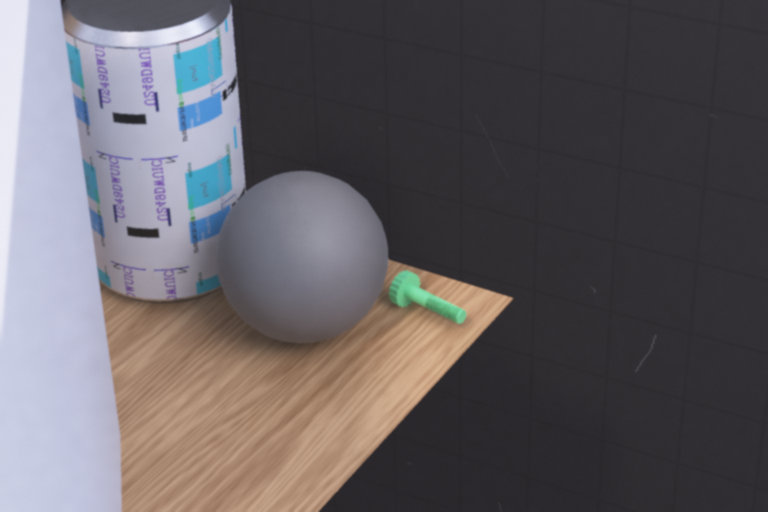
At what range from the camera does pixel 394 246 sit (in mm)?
899

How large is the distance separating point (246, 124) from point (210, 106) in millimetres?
258

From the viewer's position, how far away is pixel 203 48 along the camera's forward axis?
63.4cm

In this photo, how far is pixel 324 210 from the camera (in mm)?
629

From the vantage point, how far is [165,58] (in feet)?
2.057

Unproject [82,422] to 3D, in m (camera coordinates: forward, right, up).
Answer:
(0.456, -0.081, -0.045)

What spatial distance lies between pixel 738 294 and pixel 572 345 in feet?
0.332

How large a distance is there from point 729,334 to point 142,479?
34.2 centimetres

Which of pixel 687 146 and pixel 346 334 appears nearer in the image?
pixel 346 334

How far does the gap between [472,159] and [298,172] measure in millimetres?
211

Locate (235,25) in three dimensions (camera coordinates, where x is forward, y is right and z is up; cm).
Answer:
(87.5, -7.7, 11.9)

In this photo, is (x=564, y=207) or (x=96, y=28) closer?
(x=96, y=28)

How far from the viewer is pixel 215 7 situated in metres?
0.641

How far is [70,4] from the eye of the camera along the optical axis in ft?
2.117

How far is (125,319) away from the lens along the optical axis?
682 mm

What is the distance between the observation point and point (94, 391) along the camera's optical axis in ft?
1.679

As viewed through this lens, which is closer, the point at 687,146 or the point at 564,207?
the point at 687,146
